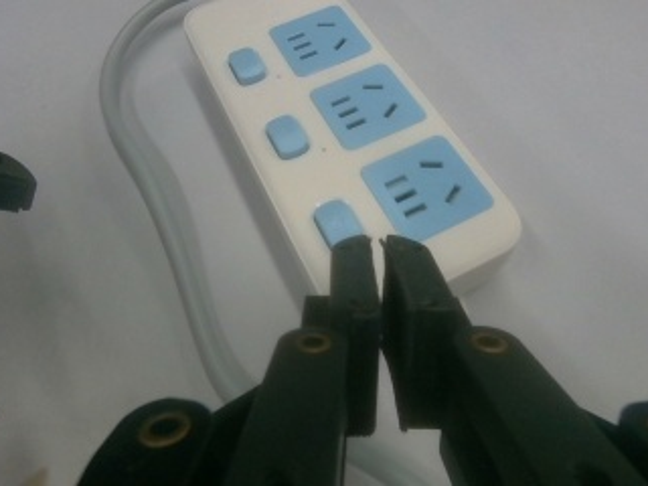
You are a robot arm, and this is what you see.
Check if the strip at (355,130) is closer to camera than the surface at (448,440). No
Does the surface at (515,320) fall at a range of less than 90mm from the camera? No
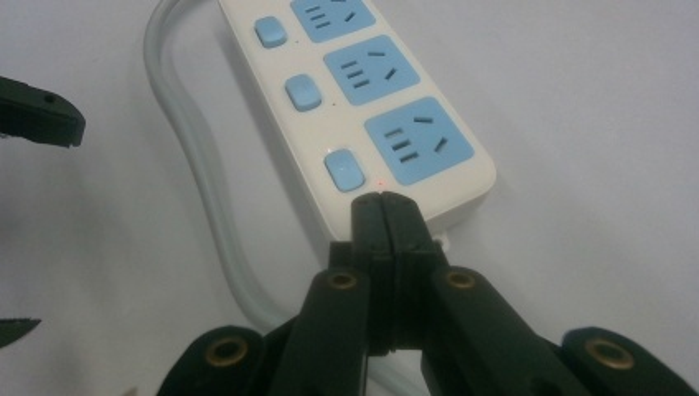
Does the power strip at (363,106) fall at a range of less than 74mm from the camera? No
